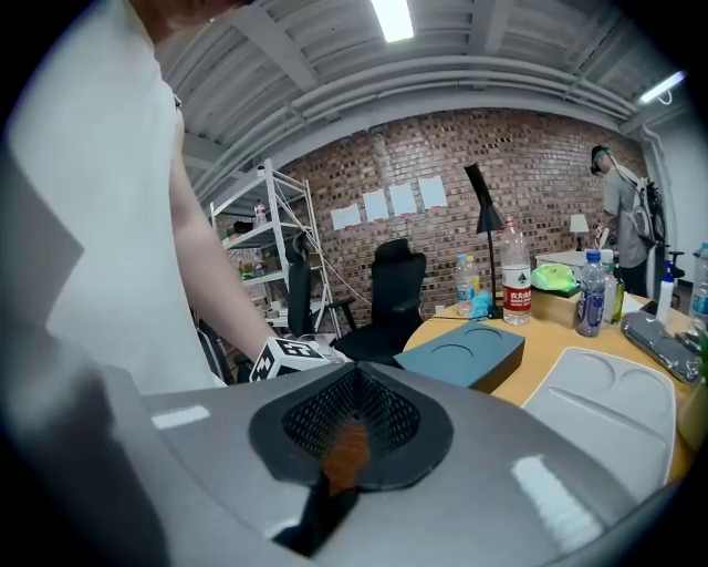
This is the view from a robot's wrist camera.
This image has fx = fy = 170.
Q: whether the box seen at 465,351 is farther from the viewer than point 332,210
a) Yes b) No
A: b) No
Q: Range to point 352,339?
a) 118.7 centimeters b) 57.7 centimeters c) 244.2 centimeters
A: a) 118.7 centimeters
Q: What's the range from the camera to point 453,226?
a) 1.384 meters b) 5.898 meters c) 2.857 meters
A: a) 1.384 meters
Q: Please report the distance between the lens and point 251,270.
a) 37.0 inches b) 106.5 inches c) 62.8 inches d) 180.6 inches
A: c) 62.8 inches
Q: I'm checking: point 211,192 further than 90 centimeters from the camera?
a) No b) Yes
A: b) Yes
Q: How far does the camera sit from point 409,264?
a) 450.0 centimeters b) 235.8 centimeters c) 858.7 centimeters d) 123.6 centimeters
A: d) 123.6 centimeters
